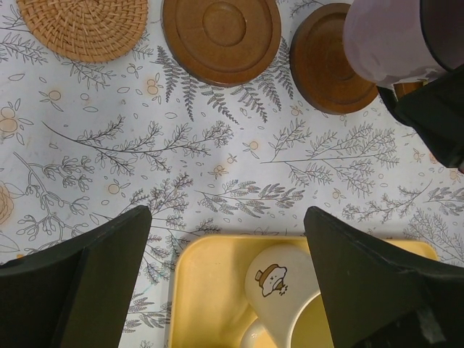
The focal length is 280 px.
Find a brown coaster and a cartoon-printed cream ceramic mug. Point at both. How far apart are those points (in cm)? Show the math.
Brown coaster: pixel (328, 83), depth ~ 28.3 cm
Cartoon-printed cream ceramic mug: pixel (283, 293), depth ~ 21.1 cm
Gap in the image plane ~ 19.2 cm
Depth gap = 28.3 - 21.1 = 7.2 cm
Total distance = sqrt(gap in the image plane**2 + depth gap**2) = sqrt(19.2**2 + 7.2**2) = 20.5 cm
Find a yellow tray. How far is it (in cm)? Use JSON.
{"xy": [213, 315], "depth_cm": 27.2}
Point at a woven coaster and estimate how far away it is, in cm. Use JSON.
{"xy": [85, 30], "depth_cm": 22.5}
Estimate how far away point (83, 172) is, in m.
0.237
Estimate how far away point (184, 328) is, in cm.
26.4
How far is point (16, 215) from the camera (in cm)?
22.6
